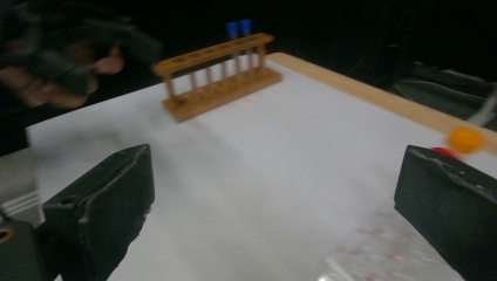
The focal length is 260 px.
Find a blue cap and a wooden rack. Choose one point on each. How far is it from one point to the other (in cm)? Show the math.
Blue cap: at (245, 22), depth ≈ 46.8 cm
Wooden rack: at (192, 102), depth ≈ 45.7 cm
Offset in the image plane ≈ 17.6 cm
Depth offset = 46.8 - 45.7 = 1.1 cm
Total distance = sqrt(offset in the image plane^2 + depth offset^2) = sqrt(17.6^2 + 1.1^2) = 17.6 cm
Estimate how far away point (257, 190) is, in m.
0.313
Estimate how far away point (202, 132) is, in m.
0.408
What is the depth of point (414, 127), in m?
0.391
